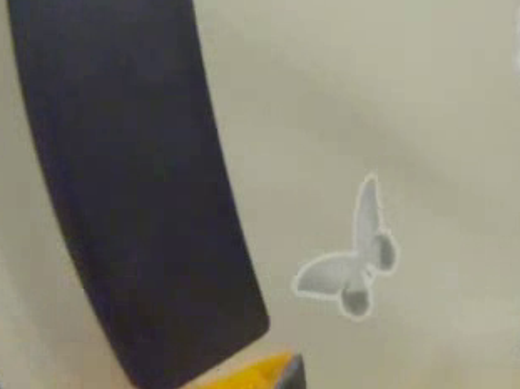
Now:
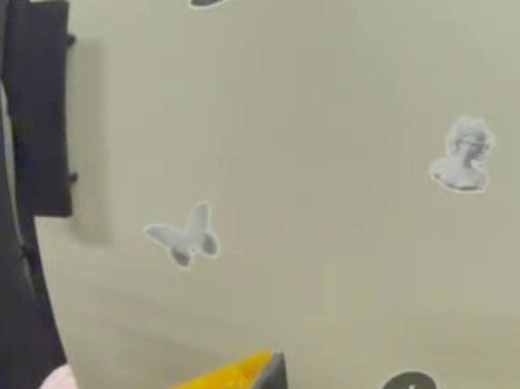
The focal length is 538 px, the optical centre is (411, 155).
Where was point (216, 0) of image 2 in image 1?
moved
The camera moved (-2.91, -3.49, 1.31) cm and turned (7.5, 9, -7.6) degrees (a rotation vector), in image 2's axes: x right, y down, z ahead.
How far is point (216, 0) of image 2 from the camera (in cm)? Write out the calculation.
Same point in image 1: it moved, so can't triangulate
Depth by eye ≈ 28.3 cm
